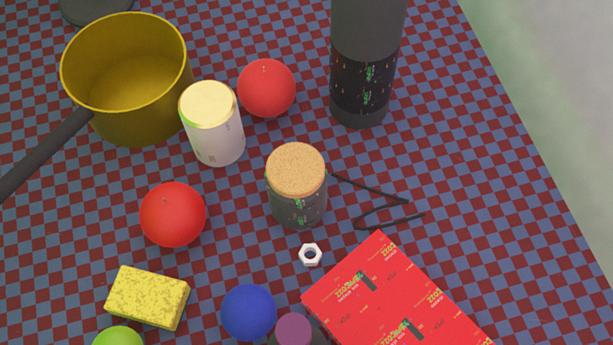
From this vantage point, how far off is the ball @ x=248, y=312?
25.6 inches.
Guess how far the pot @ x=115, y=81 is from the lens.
34.5 inches.
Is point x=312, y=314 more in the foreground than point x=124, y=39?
Yes.
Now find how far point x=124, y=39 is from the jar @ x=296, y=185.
15.1 inches.
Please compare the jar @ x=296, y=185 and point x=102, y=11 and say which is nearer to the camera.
The jar @ x=296, y=185.
